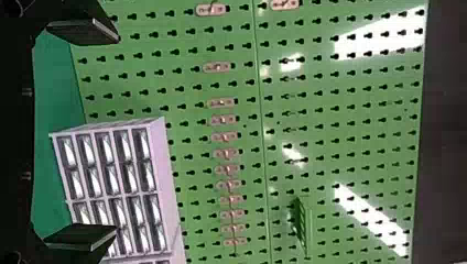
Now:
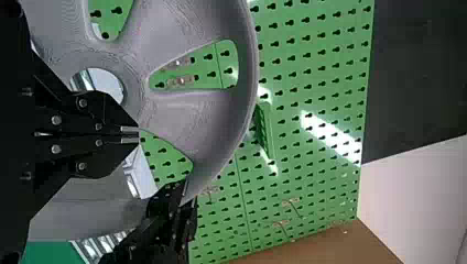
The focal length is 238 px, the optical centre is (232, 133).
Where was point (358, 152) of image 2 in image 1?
[407, 245]
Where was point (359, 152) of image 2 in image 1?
[408, 246]
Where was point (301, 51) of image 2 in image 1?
[346, 137]
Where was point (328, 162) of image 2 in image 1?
[372, 252]
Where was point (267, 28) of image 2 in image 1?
[313, 115]
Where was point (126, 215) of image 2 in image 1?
out of view
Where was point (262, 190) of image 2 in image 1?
out of view
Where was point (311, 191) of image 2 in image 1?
out of view
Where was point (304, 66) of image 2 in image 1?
[348, 152]
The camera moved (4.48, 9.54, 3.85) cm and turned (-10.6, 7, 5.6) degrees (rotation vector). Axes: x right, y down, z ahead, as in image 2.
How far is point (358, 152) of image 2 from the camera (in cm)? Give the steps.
Match in image 1: (407, 245)
Lens distortion: small
Corrected for the turn = (407, 245) rotated by (10.6, -7, -5.6) degrees = (364, 175)
Disparity in y = 175 - 152 = 23 px
Pixels from centre = 175 - 133 = 42 px
Depth = (focal length * move down - pixels from centre * move ahead) / disparity = (238 * 9.54 - 42 * 3.85) / 23 = (2270.52 - 161.7) / 23 = 2108.82 / 23 = 91.7 cm
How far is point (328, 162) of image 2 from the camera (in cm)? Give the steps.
Match in image 1: (372, 252)
Lens distortion: small
Corrected for the turn = (372, 252) rotated by (10.6, -7, -5.6) degrees = (335, 185)
Disparity in y = 185 - 162 = 23 px
Pixels from centre = 185 - 133 = 52 px
Depth = (focal length * move down - pixels from centre * move ahead) / disparity = (238 * 9.54 - 52 * 3.85) / 23 = (2270.52 - 200.2) / 23 = 2070.32 / 23 = 90.0 cm
